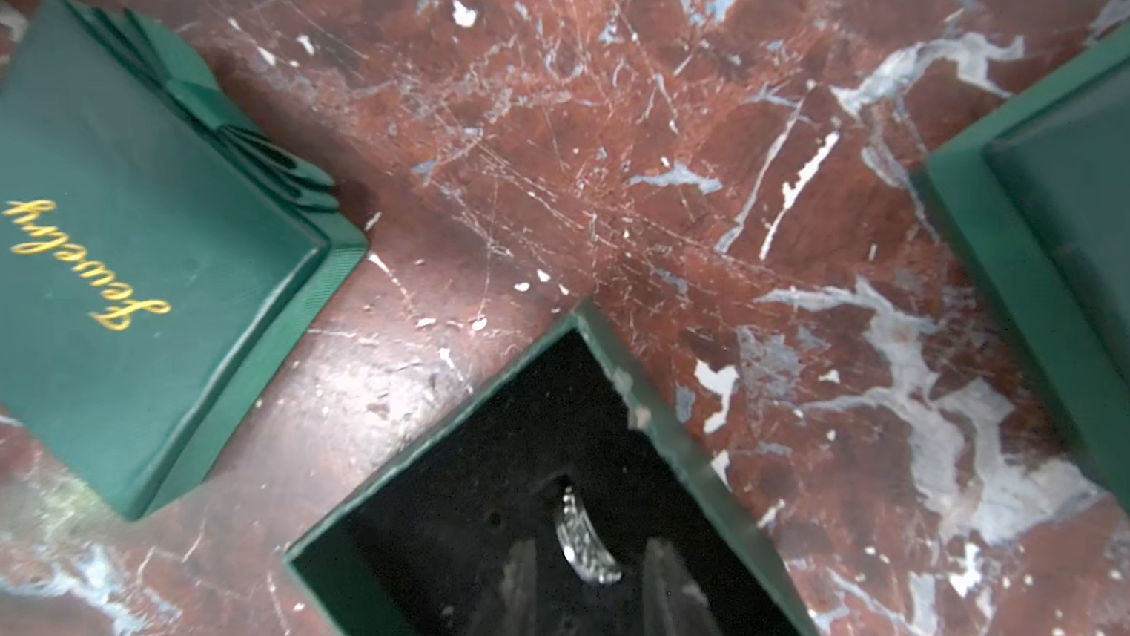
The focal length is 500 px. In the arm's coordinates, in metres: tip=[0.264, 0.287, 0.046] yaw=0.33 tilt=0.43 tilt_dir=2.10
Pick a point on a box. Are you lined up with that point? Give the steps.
Box: pixel (397, 562)
Spot straight below the gripper: (596, 510)
Gap right in the image ≈ -0.049 m
Gap up in the image ≈ -0.015 m
Image right, in the arm's axes = (cos(yaw), sin(yaw)) = (cos(0.33), sin(0.33)) = (0.946, 0.324)
Image up, in the arm's axes = (-sin(yaw), cos(yaw)) = (-0.324, 0.946)
Move = gap right × image right + gap up × image up = -0.049 × (0.946, 0.324) + (-0.015) × (-0.324, 0.946) = (-0.041, -0.030) m
Goal = tip + move = (0.264, 0.287) + (-0.041, -0.030) = (0.223, 0.257) m
Distance to move = √((-0.041)² + (-0.030)²) = 0.051 m
Lined up (within 0.02 m)? 0.051 ≥ 0.02, so no
